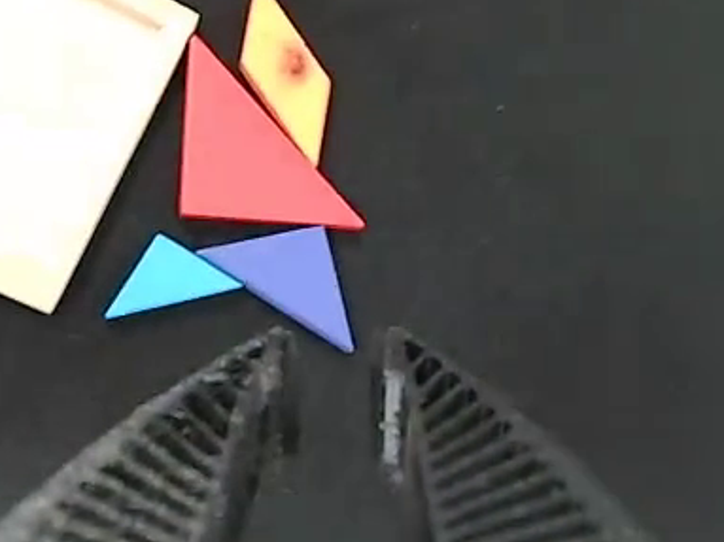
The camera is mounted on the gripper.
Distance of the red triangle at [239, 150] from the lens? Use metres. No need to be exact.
0.31 metres
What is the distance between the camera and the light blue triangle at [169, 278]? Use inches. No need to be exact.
12 inches
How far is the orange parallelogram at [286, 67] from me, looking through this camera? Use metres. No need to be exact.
0.32 metres
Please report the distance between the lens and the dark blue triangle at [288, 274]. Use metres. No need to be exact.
0.31 metres
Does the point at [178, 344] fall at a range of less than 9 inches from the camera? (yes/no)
No
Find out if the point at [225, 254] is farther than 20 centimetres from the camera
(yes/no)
Yes
